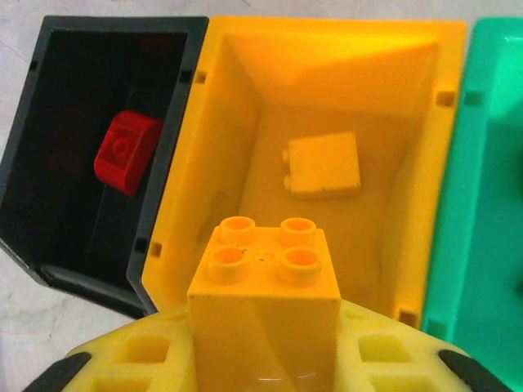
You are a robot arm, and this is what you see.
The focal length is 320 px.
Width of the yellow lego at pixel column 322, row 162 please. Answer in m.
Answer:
About 0.038m.
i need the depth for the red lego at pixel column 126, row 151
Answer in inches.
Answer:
About 9.4in.
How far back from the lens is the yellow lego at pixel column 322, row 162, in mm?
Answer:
About 183mm.
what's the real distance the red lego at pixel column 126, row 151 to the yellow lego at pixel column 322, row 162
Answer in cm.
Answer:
About 14.6cm.
